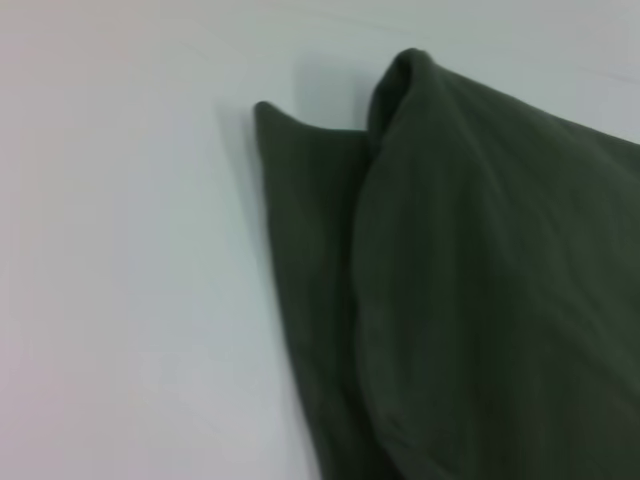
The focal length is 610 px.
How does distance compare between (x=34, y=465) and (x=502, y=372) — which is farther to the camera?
(x=502, y=372)

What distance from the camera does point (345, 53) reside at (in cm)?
31.4

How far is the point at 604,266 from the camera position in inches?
10.06

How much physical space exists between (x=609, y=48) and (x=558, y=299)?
25.1 centimetres

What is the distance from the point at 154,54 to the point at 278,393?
15.9 cm

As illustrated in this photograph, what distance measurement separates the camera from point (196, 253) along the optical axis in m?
0.23

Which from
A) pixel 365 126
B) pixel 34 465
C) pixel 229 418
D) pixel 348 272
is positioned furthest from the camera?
pixel 365 126

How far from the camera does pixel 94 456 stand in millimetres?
182

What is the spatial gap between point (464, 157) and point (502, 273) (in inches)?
2.00

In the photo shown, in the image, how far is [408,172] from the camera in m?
0.24

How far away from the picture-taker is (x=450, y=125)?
9.93 inches

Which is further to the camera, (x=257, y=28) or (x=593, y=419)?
(x=257, y=28)

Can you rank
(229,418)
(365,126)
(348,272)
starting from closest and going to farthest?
1. (229,418)
2. (348,272)
3. (365,126)

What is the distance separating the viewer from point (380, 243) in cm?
23.2

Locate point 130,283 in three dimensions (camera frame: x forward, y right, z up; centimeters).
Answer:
(21.3, -6.4, -1.4)

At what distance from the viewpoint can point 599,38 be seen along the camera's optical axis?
1.333 ft

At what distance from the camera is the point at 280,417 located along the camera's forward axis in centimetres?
20.7

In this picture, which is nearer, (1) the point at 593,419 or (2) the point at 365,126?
(1) the point at 593,419

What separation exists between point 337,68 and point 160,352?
0.17m

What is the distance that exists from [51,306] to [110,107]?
9.0 cm

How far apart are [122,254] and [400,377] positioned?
10.7 centimetres

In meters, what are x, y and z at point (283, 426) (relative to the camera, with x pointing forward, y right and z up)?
(0.206, -0.010, -0.062)

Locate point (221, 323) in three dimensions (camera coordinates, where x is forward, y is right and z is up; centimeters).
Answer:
(21.7, -3.3, -2.8)
